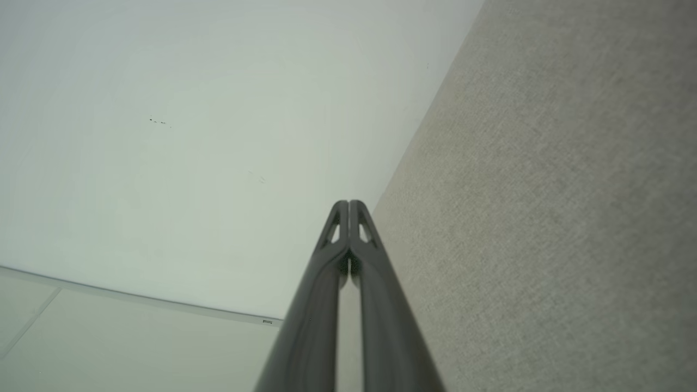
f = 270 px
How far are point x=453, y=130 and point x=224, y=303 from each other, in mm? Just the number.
1066
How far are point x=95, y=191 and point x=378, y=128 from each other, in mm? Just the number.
784
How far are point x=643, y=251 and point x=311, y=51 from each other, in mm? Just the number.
540
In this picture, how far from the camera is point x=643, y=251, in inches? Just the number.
4.3
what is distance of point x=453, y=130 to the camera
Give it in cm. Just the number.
28.5
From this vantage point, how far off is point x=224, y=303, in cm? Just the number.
101.7
